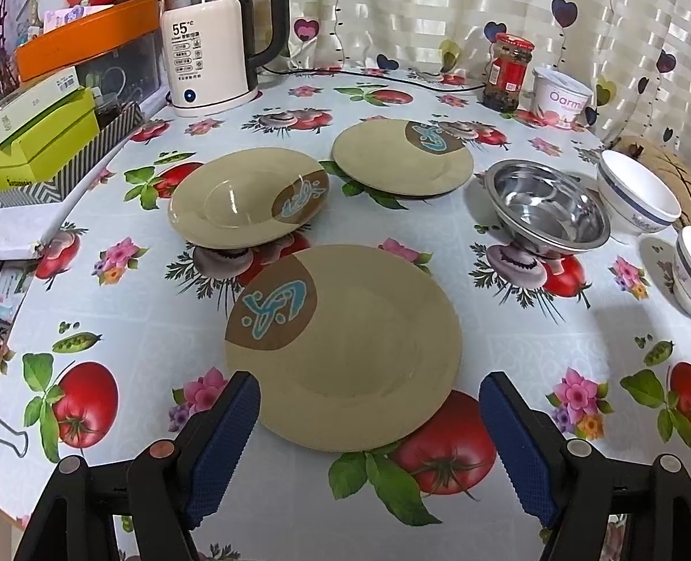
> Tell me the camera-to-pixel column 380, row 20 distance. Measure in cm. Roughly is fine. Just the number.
49
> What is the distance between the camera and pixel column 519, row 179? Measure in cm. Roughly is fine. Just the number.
30
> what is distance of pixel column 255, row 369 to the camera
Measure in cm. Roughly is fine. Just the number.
20
